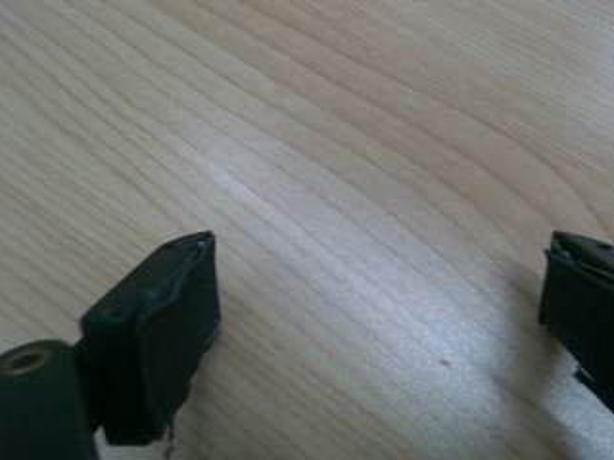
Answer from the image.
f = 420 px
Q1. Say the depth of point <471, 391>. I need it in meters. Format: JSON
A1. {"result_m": 0.093}

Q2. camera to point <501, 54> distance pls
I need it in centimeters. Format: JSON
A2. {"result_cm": 13.3}

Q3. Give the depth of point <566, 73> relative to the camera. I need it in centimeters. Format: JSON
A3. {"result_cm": 12.7}

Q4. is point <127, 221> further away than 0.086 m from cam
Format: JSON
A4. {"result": true}

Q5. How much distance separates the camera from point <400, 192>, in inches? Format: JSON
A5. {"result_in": 4.6}

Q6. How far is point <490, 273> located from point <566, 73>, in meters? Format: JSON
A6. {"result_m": 0.076}

